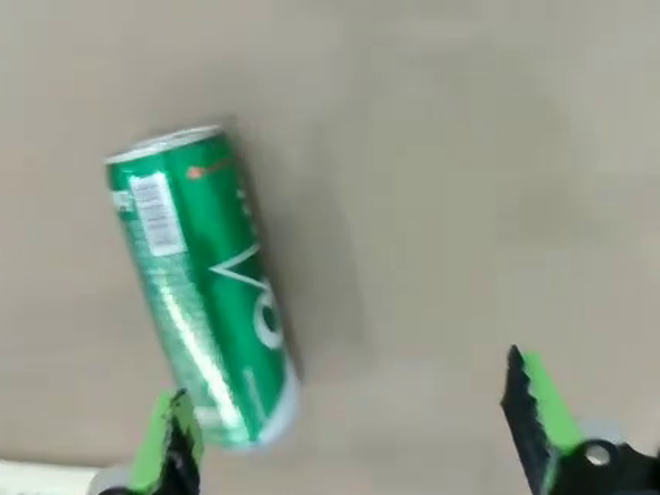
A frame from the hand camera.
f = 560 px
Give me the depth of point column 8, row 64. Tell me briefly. 24.2 cm or so.
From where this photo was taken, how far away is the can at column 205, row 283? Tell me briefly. Close to 20.6 cm.
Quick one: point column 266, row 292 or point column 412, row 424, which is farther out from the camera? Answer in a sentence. Point column 412, row 424 sits farther back.
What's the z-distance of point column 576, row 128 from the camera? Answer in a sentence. It's roughly 23.0 cm from the lens.
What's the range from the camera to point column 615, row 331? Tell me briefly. 25.6 cm, roughly.
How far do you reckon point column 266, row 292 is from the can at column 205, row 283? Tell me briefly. Best guess: 2.9 cm.
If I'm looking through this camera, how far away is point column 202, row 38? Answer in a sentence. I'd estimate 23.3 cm.
